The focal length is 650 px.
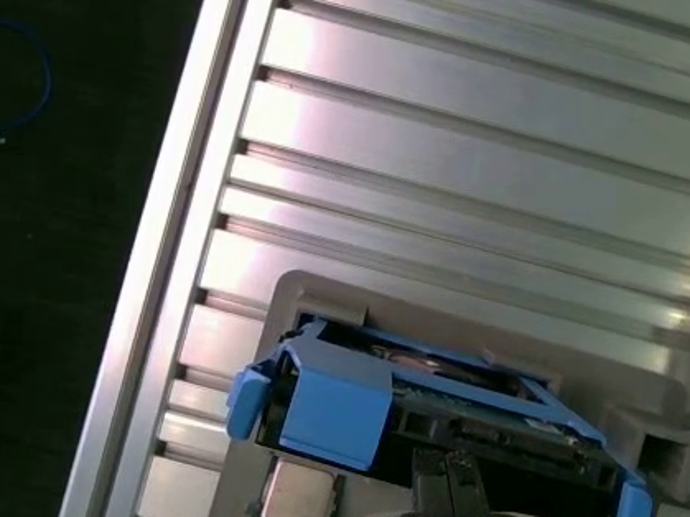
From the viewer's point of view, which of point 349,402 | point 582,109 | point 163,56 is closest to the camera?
point 349,402

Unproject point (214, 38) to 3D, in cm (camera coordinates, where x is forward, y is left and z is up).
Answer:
(33.6, 6.7, 11.4)

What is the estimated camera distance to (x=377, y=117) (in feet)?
1.094

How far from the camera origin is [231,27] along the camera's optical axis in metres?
0.339

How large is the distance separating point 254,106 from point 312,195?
55 mm

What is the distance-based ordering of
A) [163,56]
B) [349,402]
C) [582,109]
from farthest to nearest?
[163,56] → [582,109] → [349,402]

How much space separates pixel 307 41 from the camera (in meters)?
0.335

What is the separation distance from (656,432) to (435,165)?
0.536 ft

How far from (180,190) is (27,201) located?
0.969 m

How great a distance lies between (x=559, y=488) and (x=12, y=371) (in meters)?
1.203

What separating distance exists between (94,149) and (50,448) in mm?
526

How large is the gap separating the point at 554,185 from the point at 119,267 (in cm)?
98.3

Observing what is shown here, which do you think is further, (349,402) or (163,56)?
(163,56)

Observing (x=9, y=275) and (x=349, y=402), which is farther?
(x=9, y=275)

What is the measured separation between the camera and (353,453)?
17.9 centimetres

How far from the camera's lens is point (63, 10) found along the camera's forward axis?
117.4cm

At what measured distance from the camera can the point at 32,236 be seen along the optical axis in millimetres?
1186

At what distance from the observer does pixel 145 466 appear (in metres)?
0.347

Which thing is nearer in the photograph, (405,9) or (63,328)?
(405,9)

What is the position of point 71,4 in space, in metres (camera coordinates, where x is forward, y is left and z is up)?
(1.172, 0.485, 0.454)

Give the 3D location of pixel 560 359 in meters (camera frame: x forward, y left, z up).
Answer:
(0.327, -0.110, -0.051)

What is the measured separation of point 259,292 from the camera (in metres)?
0.340

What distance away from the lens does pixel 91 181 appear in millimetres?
1176
